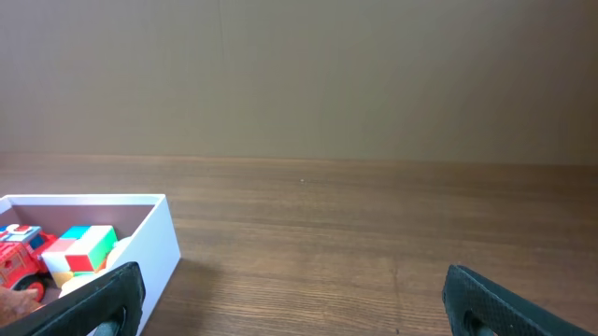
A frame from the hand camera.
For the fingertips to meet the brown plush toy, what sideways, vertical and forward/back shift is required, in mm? left by 229 millimetres / down by 136 millimetres / forward by 106 millimetres
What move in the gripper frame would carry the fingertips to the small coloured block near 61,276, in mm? left by 250 millimetres / down by 167 millimetres / forward by 167 millimetres
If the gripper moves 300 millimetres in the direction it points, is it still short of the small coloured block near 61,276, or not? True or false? false
